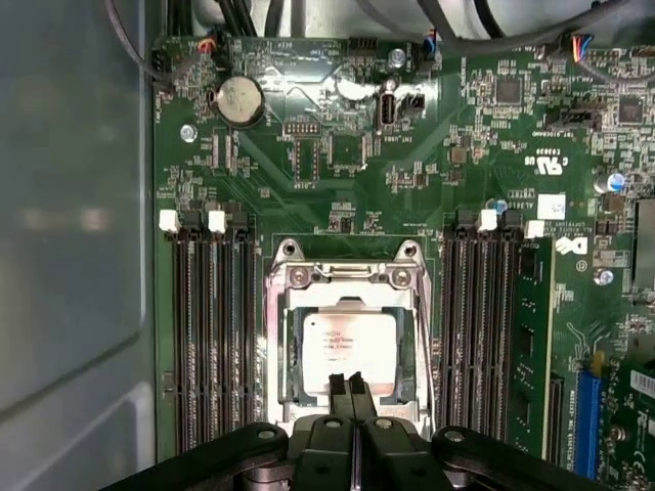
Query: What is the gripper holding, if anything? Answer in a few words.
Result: Nothing
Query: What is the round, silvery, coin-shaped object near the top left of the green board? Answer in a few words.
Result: A coin cell battery
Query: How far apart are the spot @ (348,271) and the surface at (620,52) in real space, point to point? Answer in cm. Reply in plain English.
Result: 16.1 centimetres
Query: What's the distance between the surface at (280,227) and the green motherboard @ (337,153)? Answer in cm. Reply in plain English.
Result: Roughly 4.2 centimetres.
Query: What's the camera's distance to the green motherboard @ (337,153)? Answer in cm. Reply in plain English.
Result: It's roughly 18.6 centimetres from the lens.
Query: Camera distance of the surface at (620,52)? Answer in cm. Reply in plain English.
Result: Roughly 18.5 centimetres.
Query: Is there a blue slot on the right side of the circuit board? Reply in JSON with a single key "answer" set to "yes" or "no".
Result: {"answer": "yes"}
